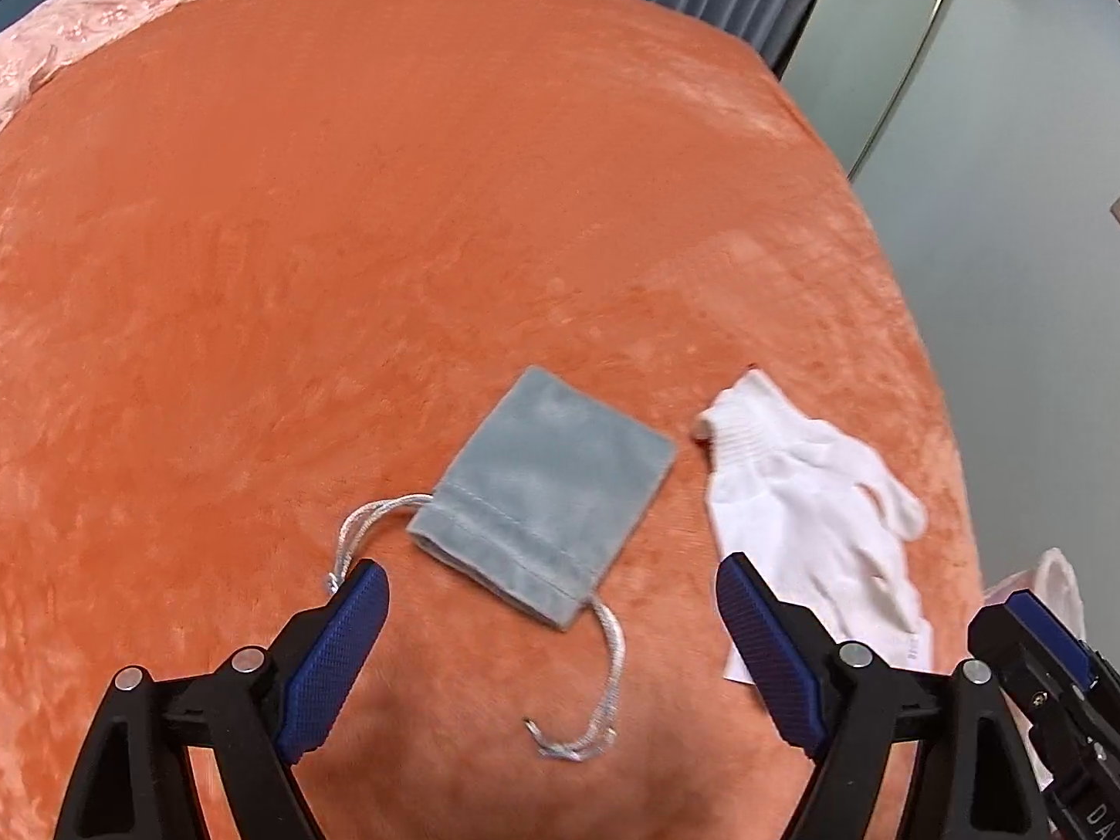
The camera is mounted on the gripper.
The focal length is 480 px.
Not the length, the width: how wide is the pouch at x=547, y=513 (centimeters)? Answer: about 7.1 centimeters
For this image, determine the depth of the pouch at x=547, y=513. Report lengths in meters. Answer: about 0.171 meters
